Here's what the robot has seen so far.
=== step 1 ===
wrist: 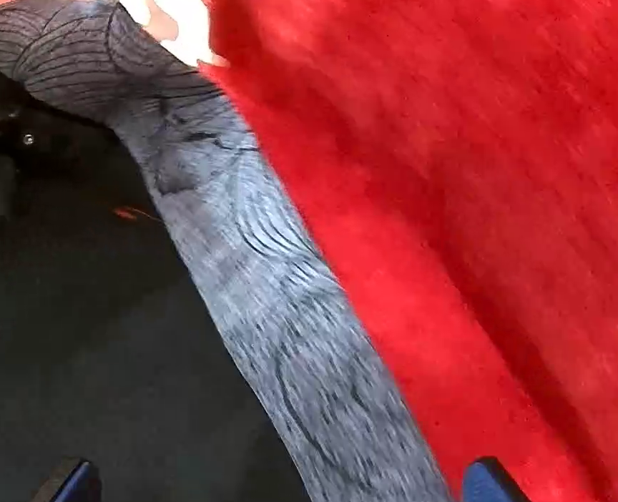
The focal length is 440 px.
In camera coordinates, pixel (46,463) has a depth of 12.3 centimetres.
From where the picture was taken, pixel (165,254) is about 16.6 centimetres away.
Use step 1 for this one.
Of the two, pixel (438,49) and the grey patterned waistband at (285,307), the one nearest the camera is pixel (438,49).
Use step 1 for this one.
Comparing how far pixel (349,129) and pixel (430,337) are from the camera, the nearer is pixel (430,337).
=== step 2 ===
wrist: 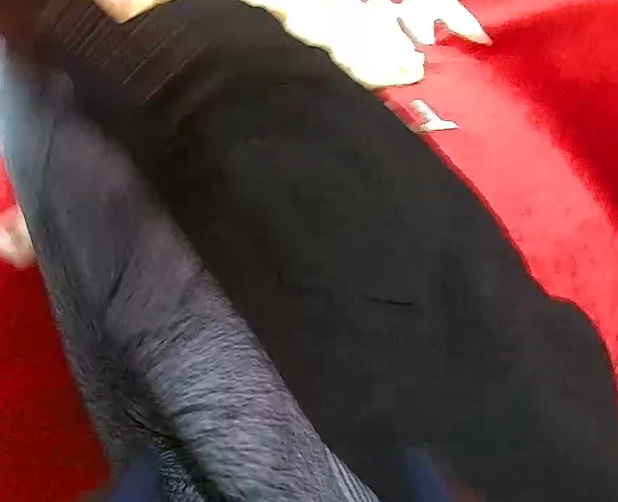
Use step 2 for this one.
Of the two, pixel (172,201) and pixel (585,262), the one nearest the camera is pixel (172,201).
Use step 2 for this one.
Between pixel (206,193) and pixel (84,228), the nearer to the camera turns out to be pixel (84,228).
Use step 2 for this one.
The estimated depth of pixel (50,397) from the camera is 14.2 centimetres.
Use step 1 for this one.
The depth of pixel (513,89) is 9.5 centimetres.
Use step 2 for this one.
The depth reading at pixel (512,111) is 34.3 centimetres.
